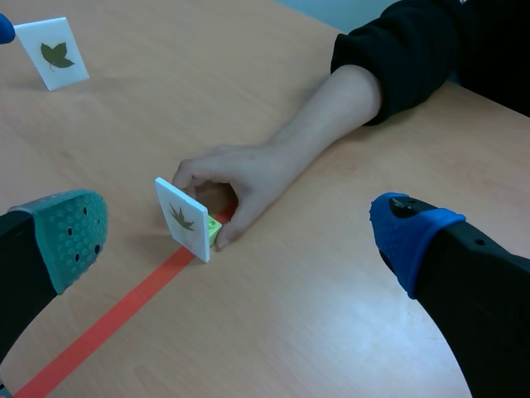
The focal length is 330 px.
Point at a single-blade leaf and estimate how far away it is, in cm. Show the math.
Position in the image: (54, 52)
Endpoints: (45, 59), (66, 50)
Span in the image = √((66 − 45)² + (59 − 50)²) = 23 px
Actual span ≈ 3.1 cm
Distance from the camera = focal length × actual span / span in the image = 330 × 3.1 / 23 = 44.5 cm
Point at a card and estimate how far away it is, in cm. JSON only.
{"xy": [185, 219], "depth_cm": 30.5}
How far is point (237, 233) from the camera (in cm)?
35.5
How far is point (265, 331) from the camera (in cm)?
31.3
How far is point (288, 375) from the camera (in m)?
0.293
